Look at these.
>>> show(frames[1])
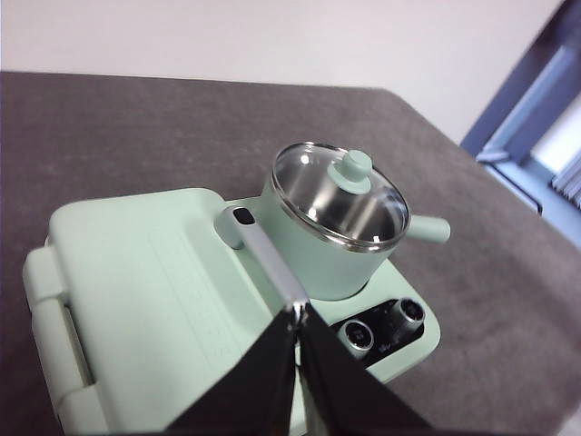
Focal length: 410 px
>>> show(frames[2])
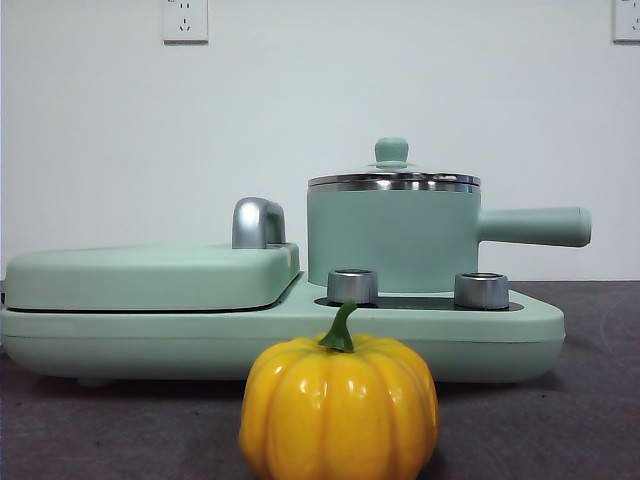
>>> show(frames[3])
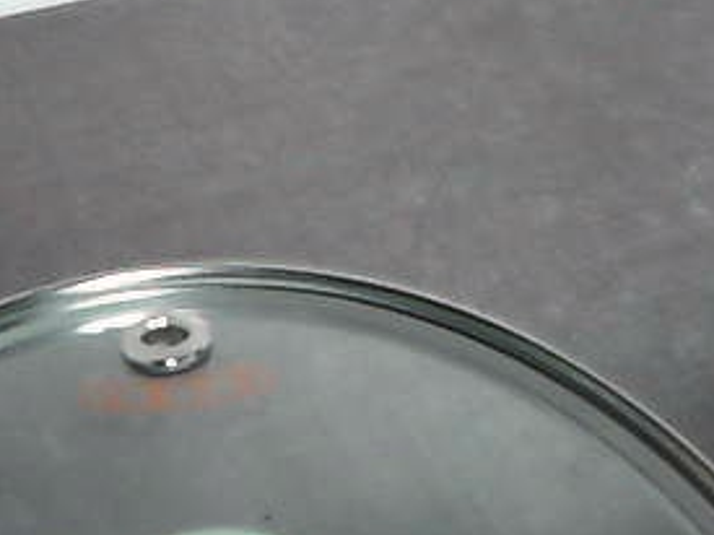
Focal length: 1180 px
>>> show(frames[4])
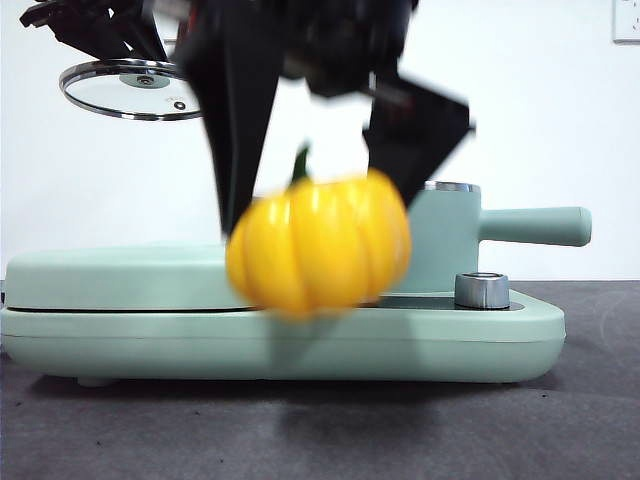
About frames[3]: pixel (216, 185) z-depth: 0.514 m
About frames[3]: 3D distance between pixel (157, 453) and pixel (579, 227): 0.394 m
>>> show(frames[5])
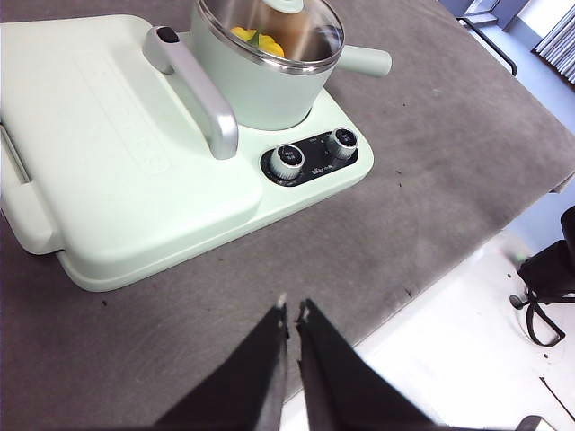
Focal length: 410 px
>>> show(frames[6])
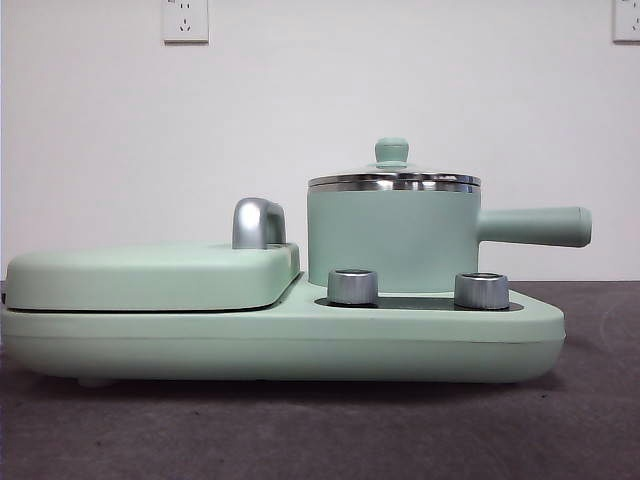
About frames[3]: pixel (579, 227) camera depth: 0.531 m
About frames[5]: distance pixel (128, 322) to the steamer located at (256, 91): 0.243 m
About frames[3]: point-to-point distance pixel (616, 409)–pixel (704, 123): 0.440 m
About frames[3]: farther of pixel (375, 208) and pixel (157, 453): pixel (375, 208)
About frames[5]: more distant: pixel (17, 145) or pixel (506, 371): pixel (506, 371)
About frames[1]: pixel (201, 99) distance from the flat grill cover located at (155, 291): 0.499 m
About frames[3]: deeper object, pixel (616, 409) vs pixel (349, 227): pixel (349, 227)
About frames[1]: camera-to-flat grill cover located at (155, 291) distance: 0.332 m
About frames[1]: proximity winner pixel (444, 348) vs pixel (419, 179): pixel (444, 348)
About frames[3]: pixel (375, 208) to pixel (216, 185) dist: 0.070 m
